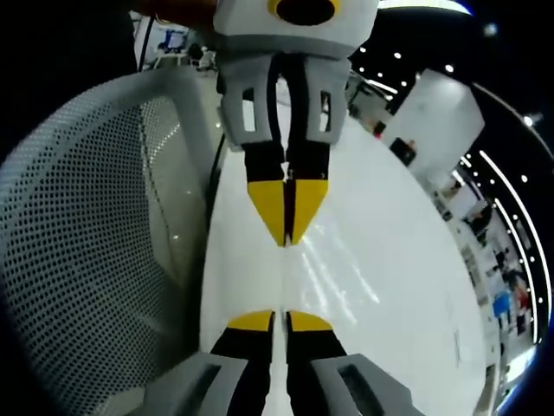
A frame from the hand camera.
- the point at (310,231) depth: 25.8 cm
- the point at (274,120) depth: 10.4 cm
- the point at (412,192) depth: 71.3 cm
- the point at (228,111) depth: 9.4 cm
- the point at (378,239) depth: 32.0 cm
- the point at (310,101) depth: 9.4 cm
